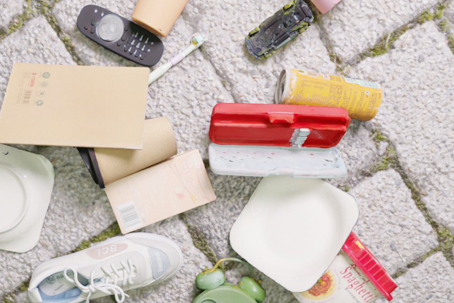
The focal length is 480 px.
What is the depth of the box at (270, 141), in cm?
70.2
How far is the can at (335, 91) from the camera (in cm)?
71.7
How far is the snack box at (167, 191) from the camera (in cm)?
74.4
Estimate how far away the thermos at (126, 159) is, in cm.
70.9
